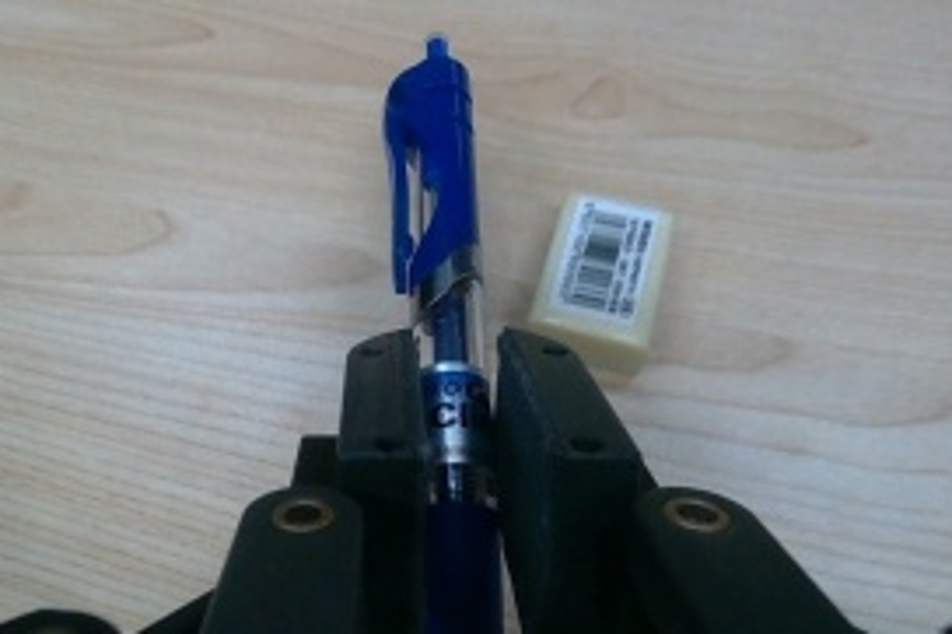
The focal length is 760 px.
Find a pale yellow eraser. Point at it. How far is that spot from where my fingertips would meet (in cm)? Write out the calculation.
Where the fingertips would meet: pixel (440, 408), depth ≈ 11.2 cm
Pale yellow eraser: pixel (596, 302), depth ≈ 14.1 cm
Ahead = object depth − fingertip depth = 14.1 − 11.2 = 2.9 cm
Right of the fingertips ≈ 3.1 cm
Down from the fingertips ≈ -1.8 cm
Distance = √(ahead² + right² + down²) = √(2.9² + 3.1² + (-1.8)²) = 4.6 cm
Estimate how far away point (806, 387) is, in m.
0.144
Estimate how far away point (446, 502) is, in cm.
9.5
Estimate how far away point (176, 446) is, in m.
0.151
